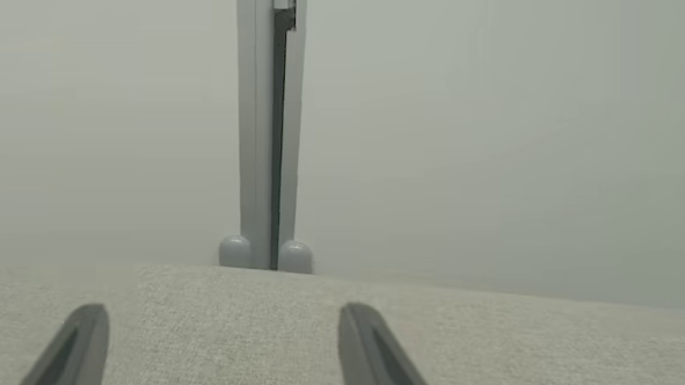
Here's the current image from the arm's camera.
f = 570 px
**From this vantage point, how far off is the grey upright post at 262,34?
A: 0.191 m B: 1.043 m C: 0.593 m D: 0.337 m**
C

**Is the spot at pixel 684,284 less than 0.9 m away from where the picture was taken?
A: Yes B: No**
A

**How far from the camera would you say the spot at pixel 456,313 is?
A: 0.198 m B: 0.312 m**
B

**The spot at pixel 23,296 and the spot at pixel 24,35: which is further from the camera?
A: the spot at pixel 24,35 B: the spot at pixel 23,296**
A

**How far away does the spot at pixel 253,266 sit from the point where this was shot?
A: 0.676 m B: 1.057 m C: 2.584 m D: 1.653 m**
A

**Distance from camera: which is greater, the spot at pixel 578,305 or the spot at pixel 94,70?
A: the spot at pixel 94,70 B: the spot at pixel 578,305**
A

